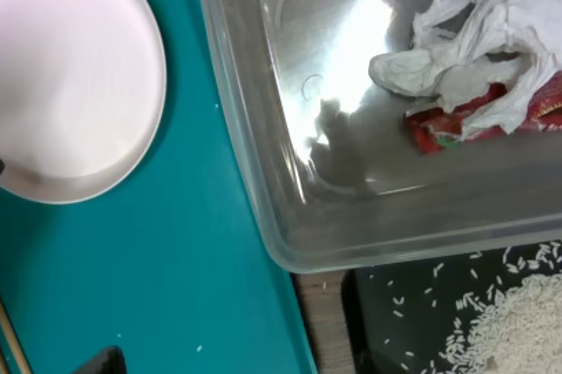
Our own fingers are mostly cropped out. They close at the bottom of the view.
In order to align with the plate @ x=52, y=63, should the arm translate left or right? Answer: left
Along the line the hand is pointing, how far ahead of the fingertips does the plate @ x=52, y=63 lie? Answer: 27 centimeters
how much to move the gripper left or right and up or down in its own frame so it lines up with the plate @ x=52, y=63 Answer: left: 14 centimeters / up: 3 centimeters
